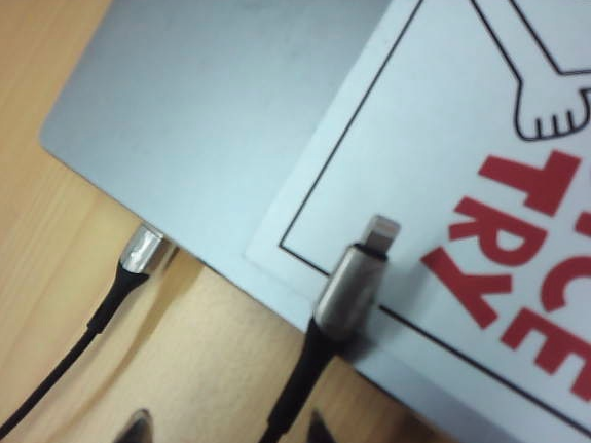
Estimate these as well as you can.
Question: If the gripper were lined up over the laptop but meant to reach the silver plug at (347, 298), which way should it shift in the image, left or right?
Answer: Right

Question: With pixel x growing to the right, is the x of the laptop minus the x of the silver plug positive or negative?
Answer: Negative

